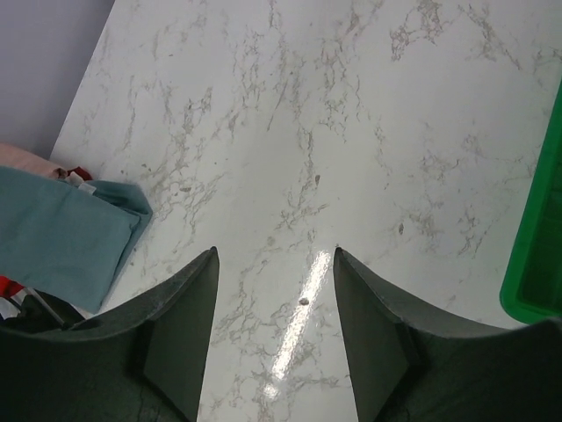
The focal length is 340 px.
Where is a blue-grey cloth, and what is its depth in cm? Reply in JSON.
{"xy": [68, 239], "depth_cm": 60.0}
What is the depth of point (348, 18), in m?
0.498
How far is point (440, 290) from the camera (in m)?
0.369
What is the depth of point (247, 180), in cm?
52.3
